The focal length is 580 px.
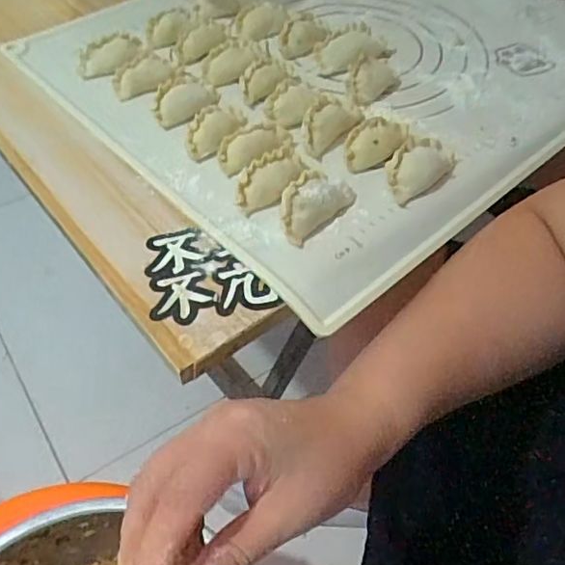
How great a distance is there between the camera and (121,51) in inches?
18.61

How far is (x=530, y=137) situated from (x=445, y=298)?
0.176 m

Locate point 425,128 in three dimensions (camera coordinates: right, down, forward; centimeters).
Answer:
(10.7, -11.5, 43.1)

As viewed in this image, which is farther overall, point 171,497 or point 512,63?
point 512,63

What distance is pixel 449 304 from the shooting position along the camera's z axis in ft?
1.109

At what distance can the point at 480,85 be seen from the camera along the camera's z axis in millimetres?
469

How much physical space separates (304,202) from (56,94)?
239mm

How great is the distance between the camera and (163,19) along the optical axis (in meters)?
0.504

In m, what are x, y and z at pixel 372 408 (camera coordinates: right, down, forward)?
(0.045, 0.063, 0.291)

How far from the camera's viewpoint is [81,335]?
31.68 inches

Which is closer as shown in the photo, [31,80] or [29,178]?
[29,178]

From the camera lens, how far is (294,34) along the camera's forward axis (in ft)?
1.617

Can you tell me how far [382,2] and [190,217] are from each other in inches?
13.44

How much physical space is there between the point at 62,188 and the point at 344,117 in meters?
0.206

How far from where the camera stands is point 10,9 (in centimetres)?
55.2

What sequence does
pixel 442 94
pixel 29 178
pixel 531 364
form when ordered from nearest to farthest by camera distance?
pixel 531 364 < pixel 29 178 < pixel 442 94

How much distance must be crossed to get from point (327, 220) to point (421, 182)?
74 millimetres

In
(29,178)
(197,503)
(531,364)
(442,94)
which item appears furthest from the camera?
(442,94)

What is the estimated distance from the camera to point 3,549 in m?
0.390

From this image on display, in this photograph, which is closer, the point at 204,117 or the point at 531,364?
the point at 531,364

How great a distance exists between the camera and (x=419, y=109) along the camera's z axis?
0.448m

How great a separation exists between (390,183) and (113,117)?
0.212 meters

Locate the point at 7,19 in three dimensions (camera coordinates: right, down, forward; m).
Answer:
(-0.258, -0.246, 0.546)
